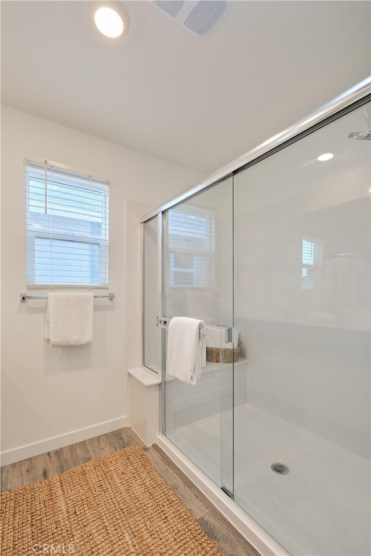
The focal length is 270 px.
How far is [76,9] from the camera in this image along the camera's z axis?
47.1 inches

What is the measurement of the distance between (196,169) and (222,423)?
2311mm

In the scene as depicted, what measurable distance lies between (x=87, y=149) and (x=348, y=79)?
1808mm

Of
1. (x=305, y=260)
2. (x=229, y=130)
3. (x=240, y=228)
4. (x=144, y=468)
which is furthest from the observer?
(x=229, y=130)

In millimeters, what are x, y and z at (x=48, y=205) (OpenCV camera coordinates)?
(-979, -518, 1942)

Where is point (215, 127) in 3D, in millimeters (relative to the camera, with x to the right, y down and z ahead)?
(231, -1148, 2059)

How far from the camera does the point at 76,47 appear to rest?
137 cm

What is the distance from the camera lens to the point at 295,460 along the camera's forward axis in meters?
1.32

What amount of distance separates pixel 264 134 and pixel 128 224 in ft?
4.34

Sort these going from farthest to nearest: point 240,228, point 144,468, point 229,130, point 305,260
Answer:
1. point 229,130
2. point 144,468
3. point 240,228
4. point 305,260

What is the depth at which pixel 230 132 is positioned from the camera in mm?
2135

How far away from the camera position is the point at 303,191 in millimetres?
1280

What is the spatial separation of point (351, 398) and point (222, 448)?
2.51 feet

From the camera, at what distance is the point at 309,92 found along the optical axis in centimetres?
171

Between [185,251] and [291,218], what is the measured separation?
2.46 feet

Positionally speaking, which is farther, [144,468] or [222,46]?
[144,468]

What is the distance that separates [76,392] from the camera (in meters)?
2.06

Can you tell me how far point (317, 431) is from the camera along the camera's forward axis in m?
1.29

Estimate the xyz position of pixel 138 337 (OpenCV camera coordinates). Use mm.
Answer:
(-412, 523, 2359)

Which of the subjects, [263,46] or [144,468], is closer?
[263,46]

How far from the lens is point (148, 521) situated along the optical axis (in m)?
1.35

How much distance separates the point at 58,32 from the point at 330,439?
231 cm

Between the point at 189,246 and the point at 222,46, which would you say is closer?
the point at 222,46
